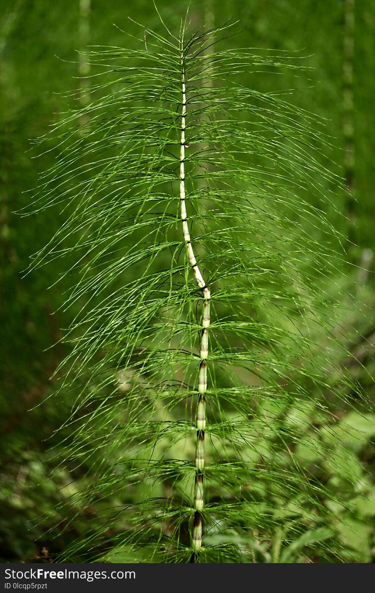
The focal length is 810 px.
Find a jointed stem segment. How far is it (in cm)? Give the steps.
Position in the image: (204, 337)
Endpoints: (183, 56), (197, 551)
Span in the image = √((197 − 183)² + (551 − 56)²) = 495 px
Real span ≈ 53.0 cm
Distance = focal length × real span ÷ span in the image = 810 × 53.0 ÷ 495 = 86.7 cm
